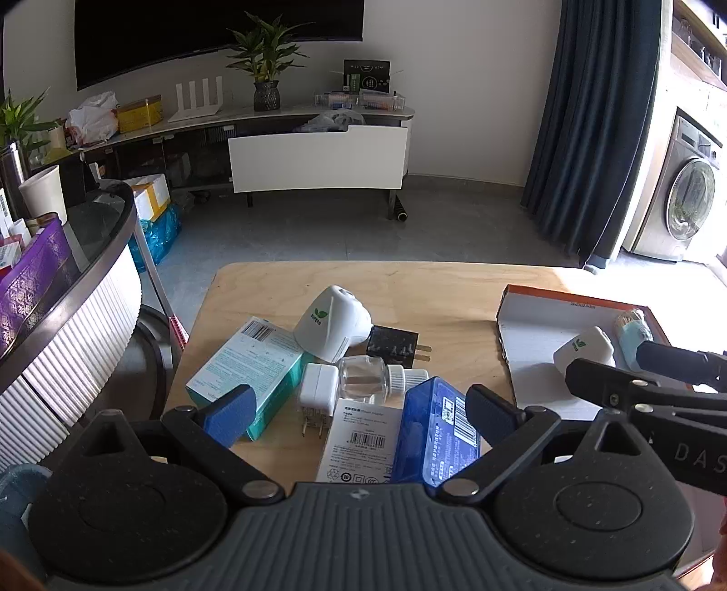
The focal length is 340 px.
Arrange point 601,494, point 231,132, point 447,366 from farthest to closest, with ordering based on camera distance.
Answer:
point 231,132
point 447,366
point 601,494

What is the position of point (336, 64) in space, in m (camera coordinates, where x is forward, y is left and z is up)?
(1.129, 0.105, 1.016)

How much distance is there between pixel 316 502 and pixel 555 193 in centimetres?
147.2

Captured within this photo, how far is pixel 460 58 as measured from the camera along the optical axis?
3.635 ft

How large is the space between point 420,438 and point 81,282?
41.8 cm

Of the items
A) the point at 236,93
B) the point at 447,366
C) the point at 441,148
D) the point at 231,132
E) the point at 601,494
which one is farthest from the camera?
the point at 441,148

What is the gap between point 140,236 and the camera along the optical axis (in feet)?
1.901

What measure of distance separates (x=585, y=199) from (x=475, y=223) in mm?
485

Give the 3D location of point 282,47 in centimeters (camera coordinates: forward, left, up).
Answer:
(101.2, 30.9, 103.4)

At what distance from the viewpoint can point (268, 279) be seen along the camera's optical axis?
0.407m

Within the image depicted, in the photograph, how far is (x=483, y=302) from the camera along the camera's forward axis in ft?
1.291

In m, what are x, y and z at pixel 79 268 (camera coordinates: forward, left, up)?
(0.330, 0.369, 0.056)

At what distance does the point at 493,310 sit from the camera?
15.00 inches

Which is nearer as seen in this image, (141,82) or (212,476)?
(212,476)

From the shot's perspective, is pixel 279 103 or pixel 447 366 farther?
pixel 279 103

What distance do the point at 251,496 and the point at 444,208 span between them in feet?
4.901

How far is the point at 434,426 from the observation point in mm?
204

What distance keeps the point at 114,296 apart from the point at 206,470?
56.8cm

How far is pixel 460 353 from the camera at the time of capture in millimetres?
333

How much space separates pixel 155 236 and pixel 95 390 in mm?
761

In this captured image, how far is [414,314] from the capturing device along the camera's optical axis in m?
0.374

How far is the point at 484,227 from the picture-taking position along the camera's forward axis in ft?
4.355

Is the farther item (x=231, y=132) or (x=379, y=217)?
(x=379, y=217)
